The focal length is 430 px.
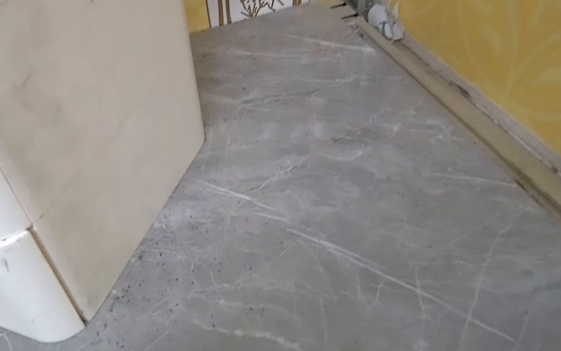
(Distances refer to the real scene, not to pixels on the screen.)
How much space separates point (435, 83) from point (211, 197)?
224mm

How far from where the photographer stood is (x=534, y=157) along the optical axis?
349 millimetres

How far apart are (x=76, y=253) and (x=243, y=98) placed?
0.22 meters

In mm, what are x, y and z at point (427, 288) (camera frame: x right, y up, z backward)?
(75, -58, -256)

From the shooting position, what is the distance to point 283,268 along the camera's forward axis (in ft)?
0.84

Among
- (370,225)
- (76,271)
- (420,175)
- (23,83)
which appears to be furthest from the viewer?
(420,175)

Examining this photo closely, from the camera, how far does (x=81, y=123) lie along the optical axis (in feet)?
0.61

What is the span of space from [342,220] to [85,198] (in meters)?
0.16

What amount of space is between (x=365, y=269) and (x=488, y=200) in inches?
4.03

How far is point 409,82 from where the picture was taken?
41.4 cm

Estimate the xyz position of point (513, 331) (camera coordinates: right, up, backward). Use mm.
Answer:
(109, -73, -242)

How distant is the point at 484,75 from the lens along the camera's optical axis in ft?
1.26

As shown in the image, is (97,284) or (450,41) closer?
(97,284)

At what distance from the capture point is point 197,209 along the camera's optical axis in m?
0.28

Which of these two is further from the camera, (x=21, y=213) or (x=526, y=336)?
(x=526, y=336)

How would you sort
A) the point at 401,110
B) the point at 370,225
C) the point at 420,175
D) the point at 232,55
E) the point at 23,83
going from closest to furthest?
the point at 23,83 < the point at 370,225 < the point at 420,175 < the point at 401,110 < the point at 232,55

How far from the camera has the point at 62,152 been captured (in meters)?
0.18

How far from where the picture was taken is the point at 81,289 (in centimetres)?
20.6

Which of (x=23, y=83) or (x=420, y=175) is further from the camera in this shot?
(x=420, y=175)

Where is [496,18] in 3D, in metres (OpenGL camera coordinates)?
(0.147, 0.104, -0.372)

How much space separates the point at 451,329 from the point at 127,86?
201 mm

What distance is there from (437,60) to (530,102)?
0.10 metres

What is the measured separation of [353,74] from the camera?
1.383 ft
